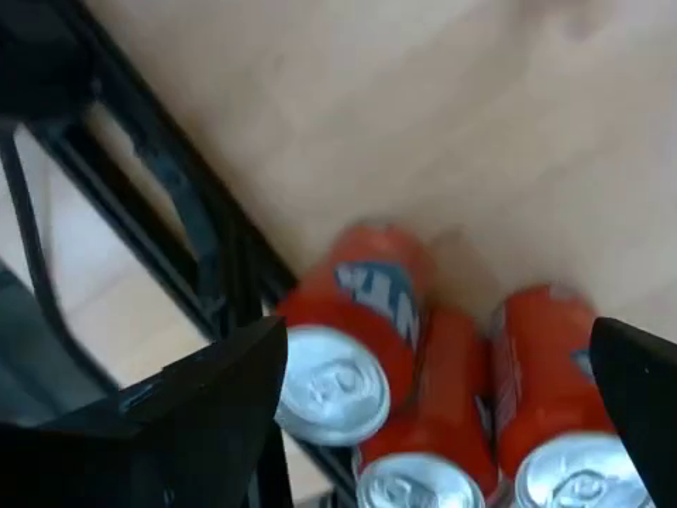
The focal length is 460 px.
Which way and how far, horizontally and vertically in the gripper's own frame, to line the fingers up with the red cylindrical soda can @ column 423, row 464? It's 7 millimeters right and 92 millimeters down.
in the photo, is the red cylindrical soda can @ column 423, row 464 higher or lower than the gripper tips The red cylindrical soda can @ column 423, row 464 is lower in the photo.
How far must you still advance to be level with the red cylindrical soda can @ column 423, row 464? Looks like 55 millimeters.
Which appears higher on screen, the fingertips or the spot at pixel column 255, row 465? The fingertips are higher in the image.
